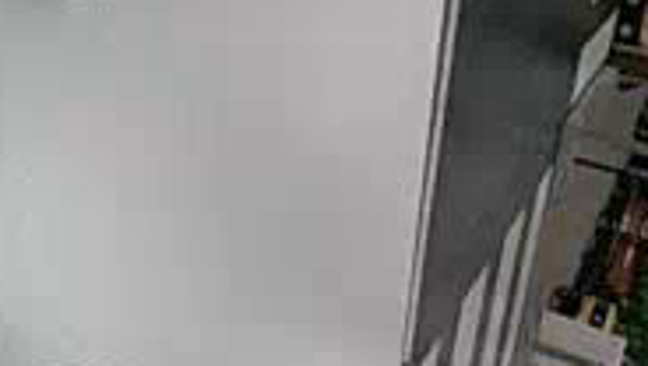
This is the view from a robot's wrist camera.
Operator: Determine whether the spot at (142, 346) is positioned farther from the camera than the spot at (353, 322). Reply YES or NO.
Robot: NO
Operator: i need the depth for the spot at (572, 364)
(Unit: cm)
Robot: 723.6 cm
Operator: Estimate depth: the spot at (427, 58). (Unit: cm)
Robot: 49.1 cm
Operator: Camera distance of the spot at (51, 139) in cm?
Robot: 22.6 cm
